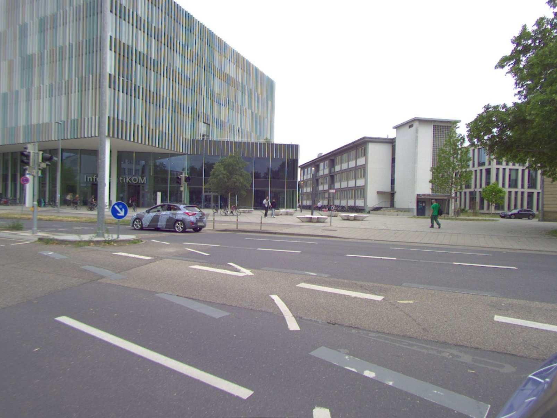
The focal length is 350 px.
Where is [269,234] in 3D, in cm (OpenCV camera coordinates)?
(-46, 126, 1785)

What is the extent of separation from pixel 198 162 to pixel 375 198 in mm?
27443

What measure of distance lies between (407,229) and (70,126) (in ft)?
125

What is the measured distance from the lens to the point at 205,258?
8.60m

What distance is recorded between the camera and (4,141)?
147 ft

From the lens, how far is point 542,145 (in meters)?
22.5

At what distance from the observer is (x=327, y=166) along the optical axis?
238 ft

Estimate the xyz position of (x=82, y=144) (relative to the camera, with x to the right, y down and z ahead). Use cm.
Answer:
(-2549, -806, 4370)

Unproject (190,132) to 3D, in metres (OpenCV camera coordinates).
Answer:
(-13.08, -10.81, 50.32)

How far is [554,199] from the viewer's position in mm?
38009

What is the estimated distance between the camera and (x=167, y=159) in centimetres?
4985

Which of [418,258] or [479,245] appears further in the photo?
[479,245]

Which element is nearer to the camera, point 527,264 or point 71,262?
point 71,262

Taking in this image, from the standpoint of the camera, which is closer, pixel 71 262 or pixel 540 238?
pixel 71 262

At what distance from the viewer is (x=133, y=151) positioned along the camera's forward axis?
48.5 m

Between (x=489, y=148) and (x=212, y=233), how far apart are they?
61.4 ft

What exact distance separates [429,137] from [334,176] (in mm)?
22147

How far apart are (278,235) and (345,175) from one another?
49.1 metres

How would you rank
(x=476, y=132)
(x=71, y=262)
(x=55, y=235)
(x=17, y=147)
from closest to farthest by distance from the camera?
1. (x=71, y=262)
2. (x=55, y=235)
3. (x=476, y=132)
4. (x=17, y=147)

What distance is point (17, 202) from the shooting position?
45.4 m

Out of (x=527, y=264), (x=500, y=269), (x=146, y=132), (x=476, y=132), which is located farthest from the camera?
(x=146, y=132)

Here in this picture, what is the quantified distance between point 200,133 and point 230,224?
111 feet

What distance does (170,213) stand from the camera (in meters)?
17.3
